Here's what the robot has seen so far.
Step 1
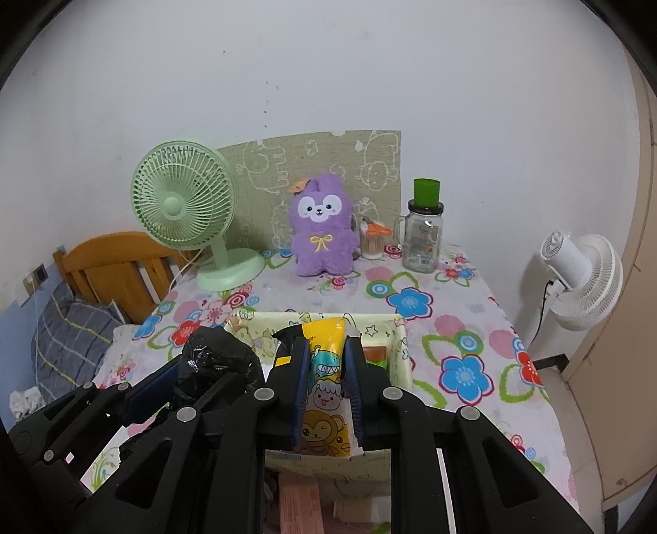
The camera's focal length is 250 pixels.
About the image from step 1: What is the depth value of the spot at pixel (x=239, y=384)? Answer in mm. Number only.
115
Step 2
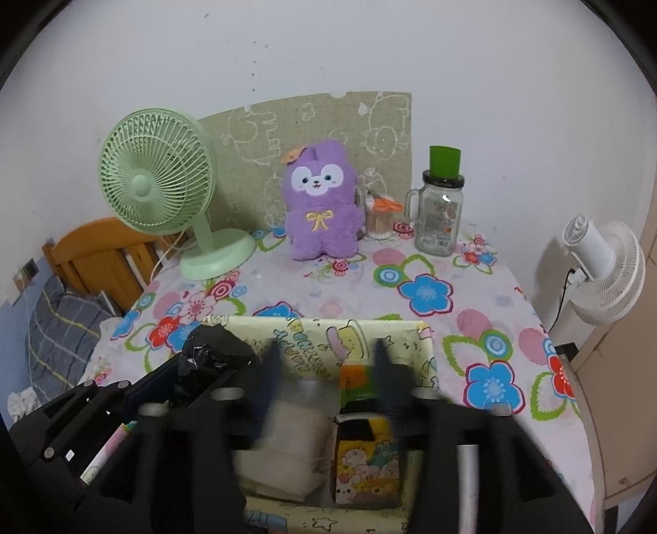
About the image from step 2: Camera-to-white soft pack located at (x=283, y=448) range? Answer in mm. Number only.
172
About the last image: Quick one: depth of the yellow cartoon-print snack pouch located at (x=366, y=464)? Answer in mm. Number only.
147
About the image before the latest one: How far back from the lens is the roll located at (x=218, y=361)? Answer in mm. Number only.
115
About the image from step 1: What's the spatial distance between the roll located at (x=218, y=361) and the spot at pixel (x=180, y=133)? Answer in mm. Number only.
644
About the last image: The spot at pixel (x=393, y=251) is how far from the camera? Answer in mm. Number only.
440
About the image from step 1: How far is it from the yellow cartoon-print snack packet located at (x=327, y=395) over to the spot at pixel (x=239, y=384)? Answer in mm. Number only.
46
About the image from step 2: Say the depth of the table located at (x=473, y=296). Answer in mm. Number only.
331
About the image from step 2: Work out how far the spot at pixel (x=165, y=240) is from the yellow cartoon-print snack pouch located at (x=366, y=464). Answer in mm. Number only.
648
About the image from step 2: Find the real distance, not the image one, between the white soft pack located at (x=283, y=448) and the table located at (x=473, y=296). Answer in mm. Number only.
319
